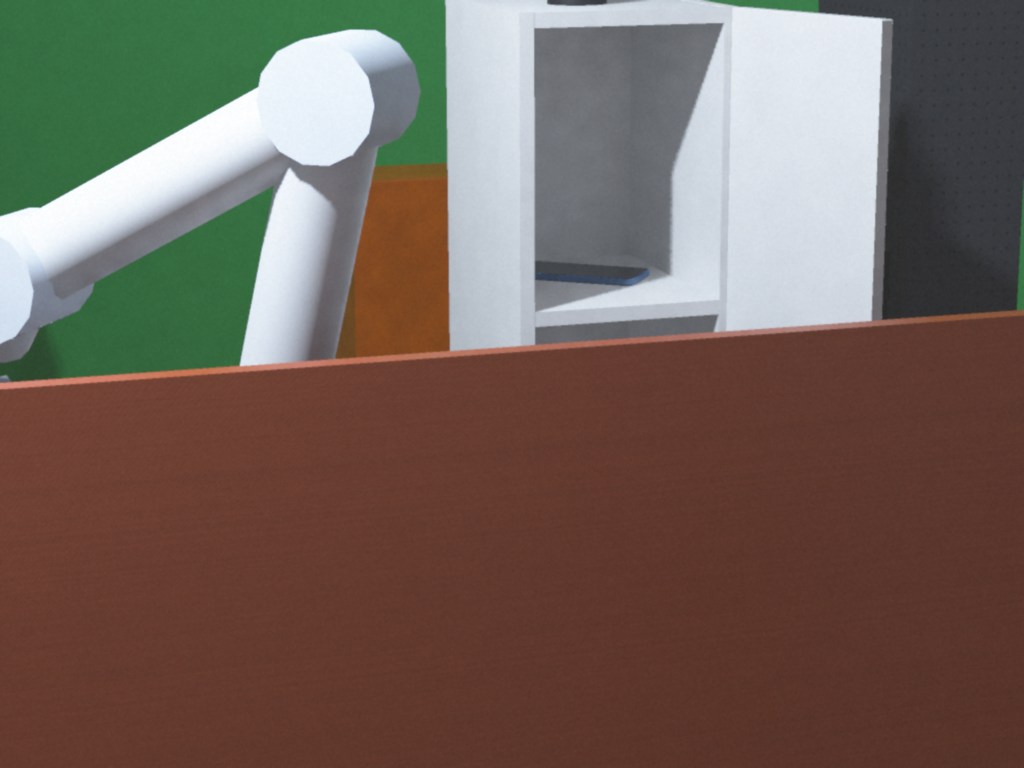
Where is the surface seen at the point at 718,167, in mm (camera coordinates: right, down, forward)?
(219, -229, 2265)

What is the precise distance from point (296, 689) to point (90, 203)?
0.459 metres

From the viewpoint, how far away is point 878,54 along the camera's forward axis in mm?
2051

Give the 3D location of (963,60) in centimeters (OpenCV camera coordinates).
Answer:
(61.8, -44.3, 292.5)

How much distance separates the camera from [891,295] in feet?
9.876

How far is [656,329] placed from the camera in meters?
2.483

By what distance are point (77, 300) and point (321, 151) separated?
0.303m

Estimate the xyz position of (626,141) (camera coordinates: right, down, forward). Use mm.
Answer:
(135, -286, 2520)

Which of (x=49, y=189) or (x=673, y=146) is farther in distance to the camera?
(x=49, y=189)

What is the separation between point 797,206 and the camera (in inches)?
85.73

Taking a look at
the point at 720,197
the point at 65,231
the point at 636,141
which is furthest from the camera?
the point at 636,141

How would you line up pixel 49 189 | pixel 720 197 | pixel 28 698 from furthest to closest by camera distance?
pixel 49 189 → pixel 720 197 → pixel 28 698

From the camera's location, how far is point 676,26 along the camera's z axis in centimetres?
235.1

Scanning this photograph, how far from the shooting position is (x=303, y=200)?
5.978 feet

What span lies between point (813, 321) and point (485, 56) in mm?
452

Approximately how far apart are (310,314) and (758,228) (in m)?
0.584

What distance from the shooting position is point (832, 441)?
6.066 feet

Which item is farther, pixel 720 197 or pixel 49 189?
pixel 49 189

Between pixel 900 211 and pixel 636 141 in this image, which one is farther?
pixel 900 211

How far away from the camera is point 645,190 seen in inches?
97.78

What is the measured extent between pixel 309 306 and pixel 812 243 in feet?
1.901

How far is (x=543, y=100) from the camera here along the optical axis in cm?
247.9

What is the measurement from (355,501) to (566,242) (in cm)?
85.6
